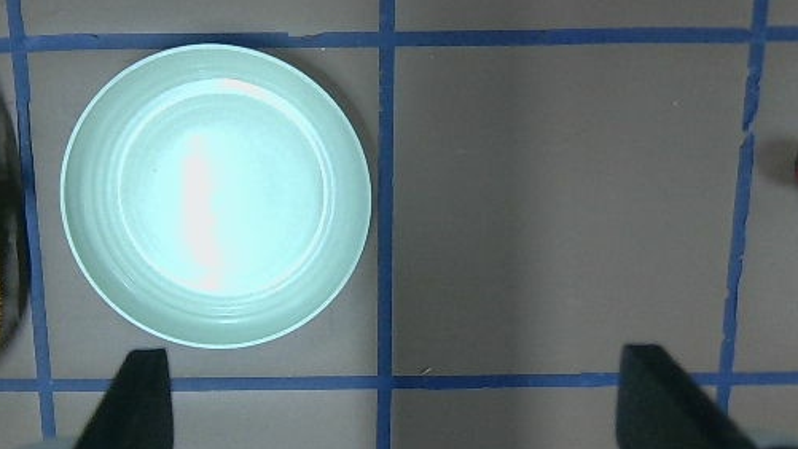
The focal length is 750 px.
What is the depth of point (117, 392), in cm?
12.3
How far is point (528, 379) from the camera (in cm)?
52.5
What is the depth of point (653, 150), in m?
0.49
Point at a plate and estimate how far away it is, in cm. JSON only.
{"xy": [219, 193], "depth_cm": 49.4}
